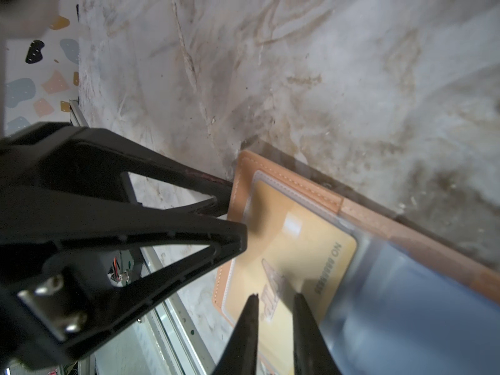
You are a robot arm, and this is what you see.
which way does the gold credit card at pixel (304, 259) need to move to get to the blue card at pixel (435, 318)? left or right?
right
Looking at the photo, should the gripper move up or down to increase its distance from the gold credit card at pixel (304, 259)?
down
